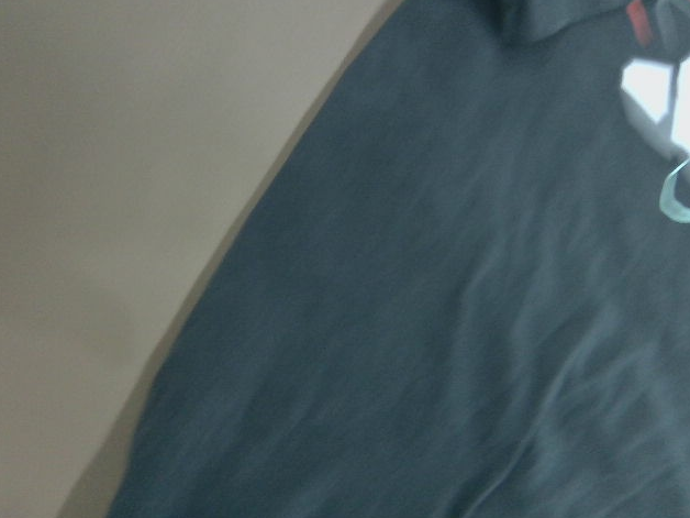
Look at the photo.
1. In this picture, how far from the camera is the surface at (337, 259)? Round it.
23 cm.
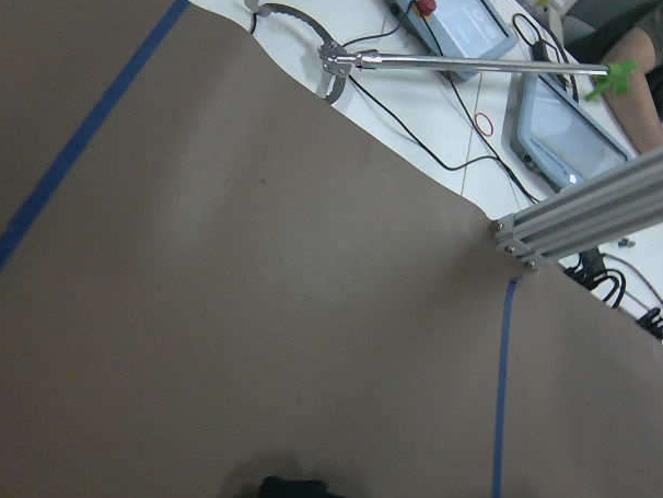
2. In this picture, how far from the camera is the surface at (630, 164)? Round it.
43 cm.
